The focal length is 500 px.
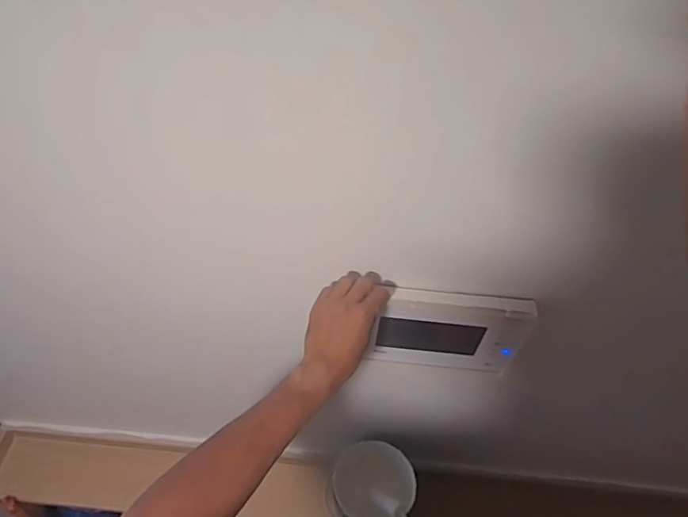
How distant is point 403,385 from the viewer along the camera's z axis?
1.006m

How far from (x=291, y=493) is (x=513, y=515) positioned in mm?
808

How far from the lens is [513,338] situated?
2.317 feet

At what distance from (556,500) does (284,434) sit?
4.917 feet

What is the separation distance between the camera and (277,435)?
20.54 inches

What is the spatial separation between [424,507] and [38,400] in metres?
1.364

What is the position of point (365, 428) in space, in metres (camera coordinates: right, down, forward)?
(0.046, 0.356, 1.050)

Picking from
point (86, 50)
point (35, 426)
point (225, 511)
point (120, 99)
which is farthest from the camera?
point (35, 426)

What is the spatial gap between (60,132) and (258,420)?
79.1 cm

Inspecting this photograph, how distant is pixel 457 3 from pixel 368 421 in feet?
2.713

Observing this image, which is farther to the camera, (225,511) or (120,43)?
(120,43)

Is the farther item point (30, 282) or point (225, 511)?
point (30, 282)

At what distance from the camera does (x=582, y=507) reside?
1604 millimetres

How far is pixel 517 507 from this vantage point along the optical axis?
172.5 centimetres

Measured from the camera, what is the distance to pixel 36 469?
1.210 meters

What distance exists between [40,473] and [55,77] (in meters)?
0.927

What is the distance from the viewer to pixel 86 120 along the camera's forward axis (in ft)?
3.355

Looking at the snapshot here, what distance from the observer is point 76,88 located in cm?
97.1

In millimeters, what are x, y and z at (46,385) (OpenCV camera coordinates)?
(-705, 302, 1189)

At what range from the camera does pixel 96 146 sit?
3.517ft

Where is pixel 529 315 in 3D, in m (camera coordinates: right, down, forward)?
(0.245, 0.075, 0.662)

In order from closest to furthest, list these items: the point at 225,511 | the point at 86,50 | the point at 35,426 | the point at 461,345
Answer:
the point at 225,511
the point at 461,345
the point at 86,50
the point at 35,426
